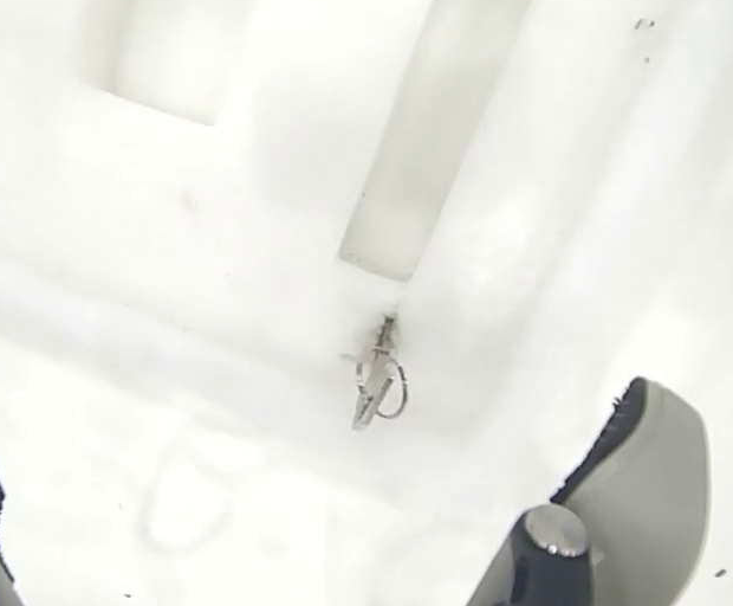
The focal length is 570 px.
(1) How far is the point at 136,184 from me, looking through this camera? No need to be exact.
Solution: 0.17 metres
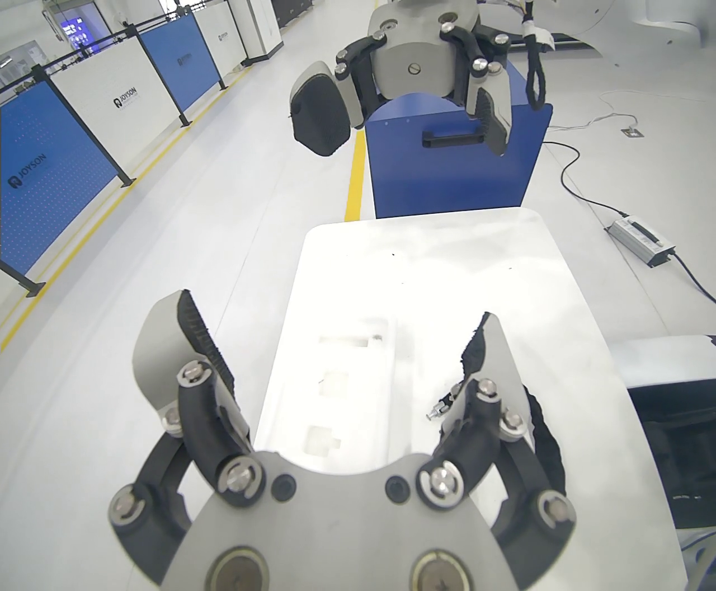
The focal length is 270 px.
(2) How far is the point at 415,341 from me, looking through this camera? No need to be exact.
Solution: 0.51 metres
